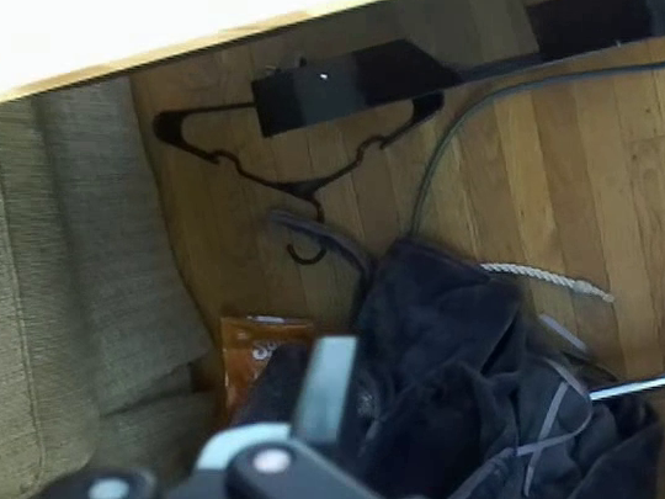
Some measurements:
the point at (488, 487) compared to the point at (573, 63), nearer - the point at (488, 487)
estimated 3D distance, the point at (191, 372) to the point at (386, 461) - 0.4m
the point at (560, 219) depth (from camera) - 1.2m
measured depth of the point at (538, 129) - 1.2m
